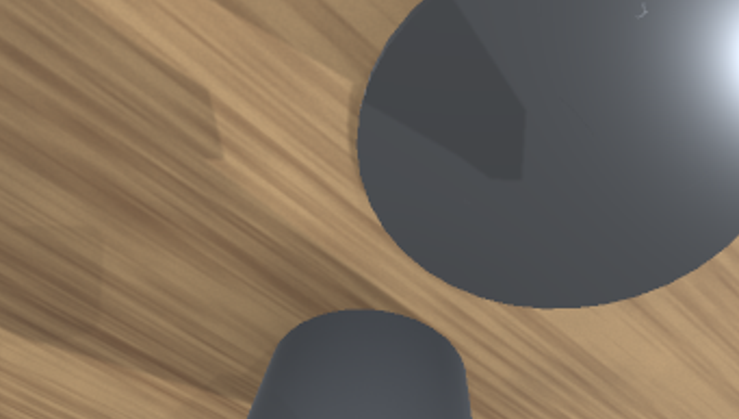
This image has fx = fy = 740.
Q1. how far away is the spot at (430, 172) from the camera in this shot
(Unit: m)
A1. 0.154 m.

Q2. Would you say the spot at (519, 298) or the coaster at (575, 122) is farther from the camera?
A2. The spot at (519, 298).

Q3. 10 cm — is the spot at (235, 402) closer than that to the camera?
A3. No.

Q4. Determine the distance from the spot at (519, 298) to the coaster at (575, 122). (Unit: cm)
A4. 5.0 cm.

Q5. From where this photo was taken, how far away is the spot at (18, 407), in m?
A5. 0.227 m.

